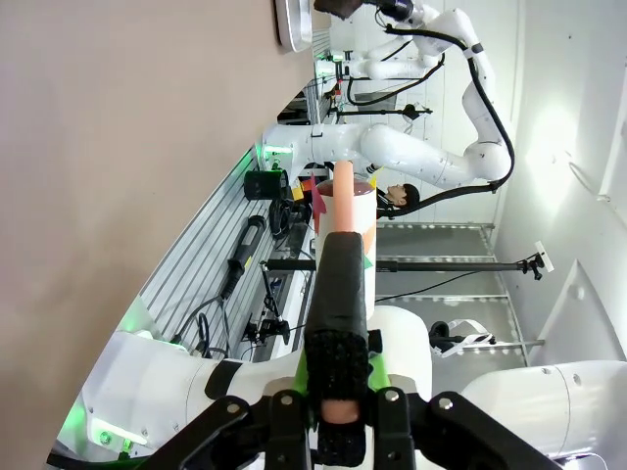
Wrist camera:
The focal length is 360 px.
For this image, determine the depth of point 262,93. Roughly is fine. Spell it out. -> fifty-eight centimetres
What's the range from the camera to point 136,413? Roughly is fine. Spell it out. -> thirty-two centimetres
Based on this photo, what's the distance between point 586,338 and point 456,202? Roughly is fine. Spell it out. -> two hundred fifty-four centimetres
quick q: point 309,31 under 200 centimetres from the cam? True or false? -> true
